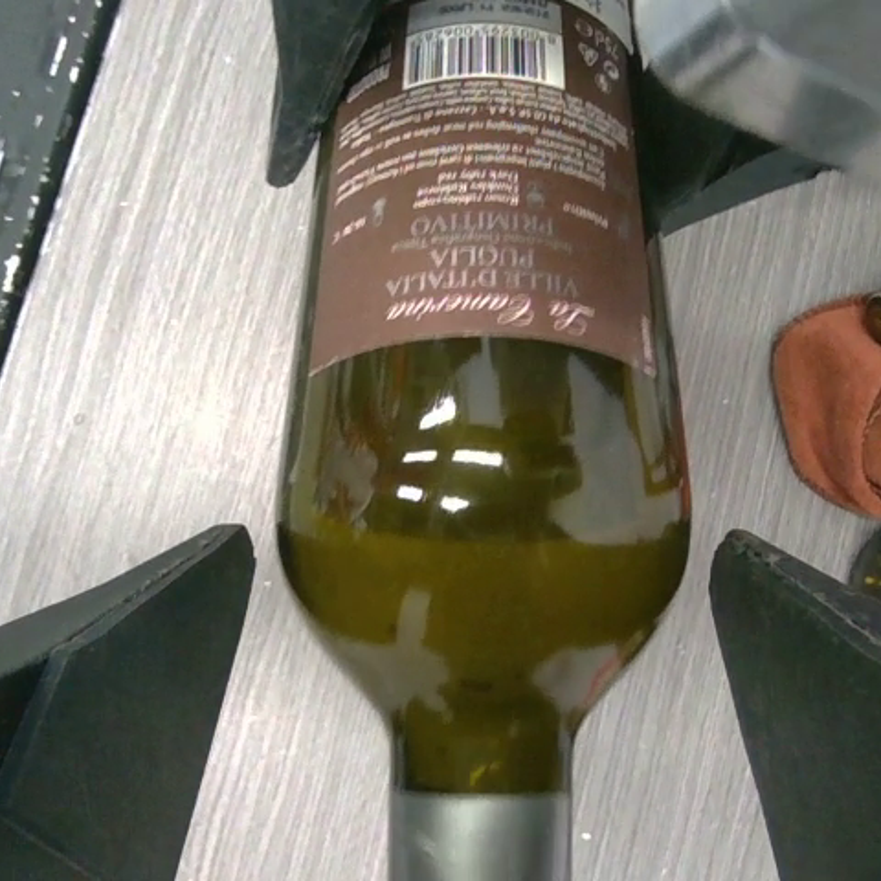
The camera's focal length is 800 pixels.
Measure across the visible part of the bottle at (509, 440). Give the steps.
Physical span ≈ 6.6 cm
Edge pixels: (285, 440), (683, 440)
Apparent span = 683 − 285 = 398 px
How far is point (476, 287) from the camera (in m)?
0.121
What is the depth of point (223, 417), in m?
0.334
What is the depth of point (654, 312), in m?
0.138
